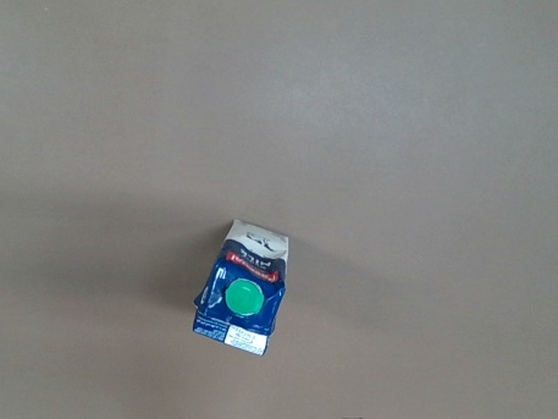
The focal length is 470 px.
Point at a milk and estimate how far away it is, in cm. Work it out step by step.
Location: (242, 292)
Edges: (210, 274), (281, 299)
Size in the image = sqrt((281 - 210)^2 + (299 - 274)^2) = 75 px
Physical size ≈ 7.0 cm
Distance from the camera = focal length * physical size / size in the image = 470 * 7.0 / 75 = 43.9 cm
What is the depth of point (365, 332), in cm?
64.7
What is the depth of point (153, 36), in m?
0.574
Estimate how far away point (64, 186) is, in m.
0.625
